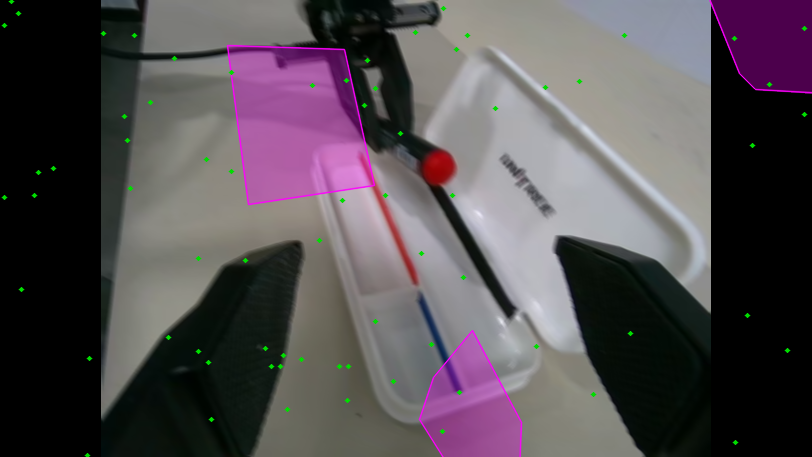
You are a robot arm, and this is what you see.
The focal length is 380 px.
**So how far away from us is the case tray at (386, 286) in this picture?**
0.223 m.

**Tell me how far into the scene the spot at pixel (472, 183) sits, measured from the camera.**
0.273 m.

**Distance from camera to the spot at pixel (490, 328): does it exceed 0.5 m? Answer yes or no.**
No.

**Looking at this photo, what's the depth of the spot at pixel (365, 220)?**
0.258 m.

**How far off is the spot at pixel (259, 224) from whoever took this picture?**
0.237 m.

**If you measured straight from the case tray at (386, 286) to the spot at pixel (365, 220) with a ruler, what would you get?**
0.055 m.

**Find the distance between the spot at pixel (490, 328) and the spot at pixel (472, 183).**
0.107 m.

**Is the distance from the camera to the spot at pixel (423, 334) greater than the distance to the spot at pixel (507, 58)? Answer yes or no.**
No.

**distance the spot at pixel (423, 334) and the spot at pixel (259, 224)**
0.123 m.

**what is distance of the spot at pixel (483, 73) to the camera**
0.261 m.

